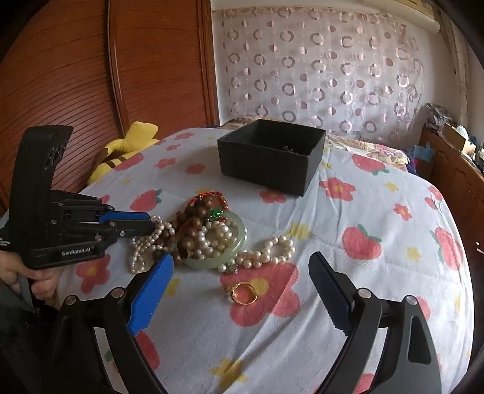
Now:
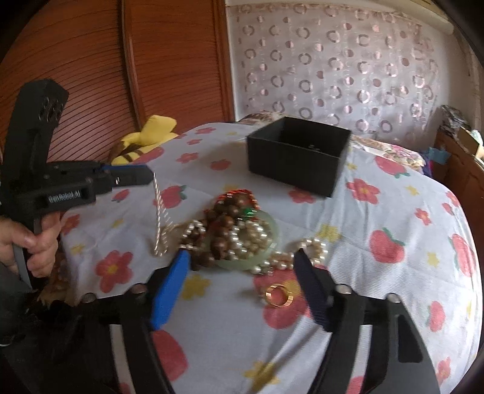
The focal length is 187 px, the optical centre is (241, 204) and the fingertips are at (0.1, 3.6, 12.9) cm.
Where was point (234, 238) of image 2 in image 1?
[202, 238]
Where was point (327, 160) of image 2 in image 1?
[297, 160]
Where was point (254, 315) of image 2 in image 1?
[221, 313]
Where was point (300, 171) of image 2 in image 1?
[271, 172]
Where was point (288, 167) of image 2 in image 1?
[259, 168]
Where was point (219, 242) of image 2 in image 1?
[186, 241]
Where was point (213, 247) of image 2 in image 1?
[180, 247]
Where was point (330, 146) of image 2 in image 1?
[303, 146]
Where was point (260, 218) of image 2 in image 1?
[229, 219]
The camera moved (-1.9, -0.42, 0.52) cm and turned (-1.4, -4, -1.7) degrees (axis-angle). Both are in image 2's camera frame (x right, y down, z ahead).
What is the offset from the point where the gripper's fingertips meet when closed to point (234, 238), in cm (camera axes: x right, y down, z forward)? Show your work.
Same point in image 1: (202, 238)
Lens distortion: too large to triangulate
Depth: about 16.5 cm
Right of the camera = (x - centre x) * depth / focal length = (234 - 241) * 16.5 / 187 = -0.6 cm
Down from the camera = (y - centre y) * depth / focal length = (238 - 204) * 16.5 / 187 = 3.0 cm
From the fingertips = (right, down, depth) - fingertips = (-0.6, 3.0, 16.5) - (0.1, 3.6, 12.9) = (-0.7, -0.6, 3.6) cm
Is that point where the fingertips would close? no
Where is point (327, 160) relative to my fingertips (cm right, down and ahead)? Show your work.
Same point in image 1: (297, 160)
Lens distortion: too large to triangulate
Depth: about 18.6 cm
Right of the camera: about 9.4 cm
Down from the camera: about -4.8 cm
From the fingertips = (right, down, depth) - fingertips = (9.4, -4.8, 18.6) - (0.1, 3.6, 12.9) = (9.3, -8.4, 5.7) cm
Is that point where the fingertips would close? no
